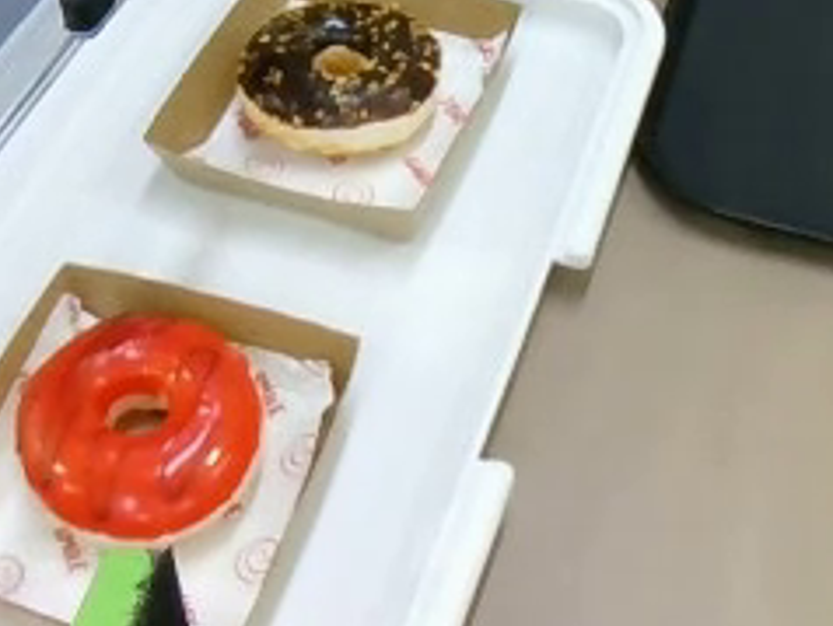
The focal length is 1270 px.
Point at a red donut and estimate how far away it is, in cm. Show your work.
Position in the image: (141, 421)
Edge pixels: (19, 431), (260, 431)
Span in the image = 260 - 19 = 241 px
Real span ~ 9.0 cm
Distance from the camera = focal length * real span / span in the image = 1270 * 9.0 / 241 = 47.4 cm
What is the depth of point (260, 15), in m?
0.618
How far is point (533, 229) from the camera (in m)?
0.547
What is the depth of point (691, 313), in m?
0.521
